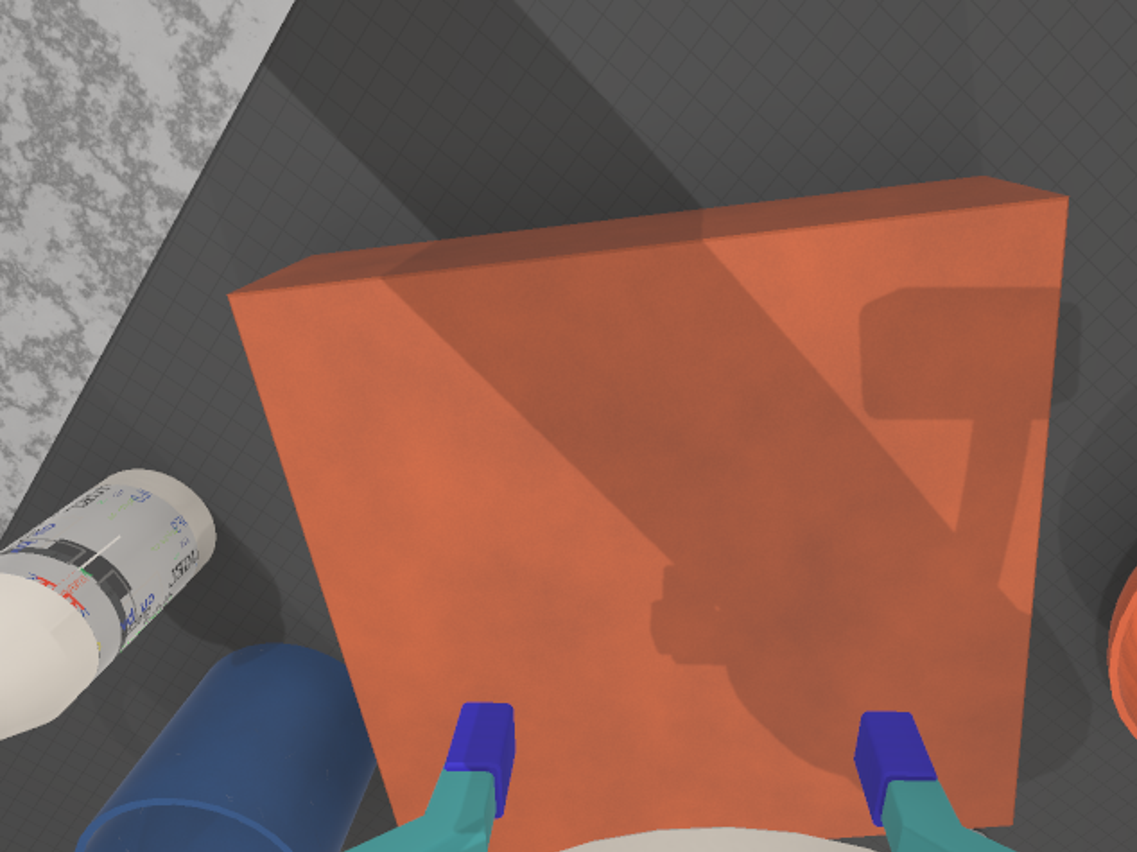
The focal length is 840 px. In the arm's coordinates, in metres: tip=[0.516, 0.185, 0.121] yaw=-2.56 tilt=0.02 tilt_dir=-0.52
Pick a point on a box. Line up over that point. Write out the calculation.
Box: at (680, 497)
Where the gripper would land: (674, 476)
Offset right in the picture ≈ 0.002 m
Offset up in the picture ≈ -0.007 m
Picture right, in the arm's axes = (cos(yaw), sin(yaw)) = (cos(-2.56), sin(-2.56)) = (-0.836, -0.549)
Picture up, in the arm's axes = (-sin(yaw), cos(yaw)) = (0.549, -0.836)
Move = offset right × picture right + offset up × picture up = 0.002 × (-0.836, -0.549) + (-0.007) × (0.549, -0.836) = (-0.006, 0.005) m
New position = tip + move = (0.516, 0.185) + (-0.006, 0.005) = (0.510, 0.190) m
Distance to move = √((-0.006)² + 0.005²) = 0.008 m
Lined up to begin with (within 0.02 m)? 0.008 < 0.02, so yes
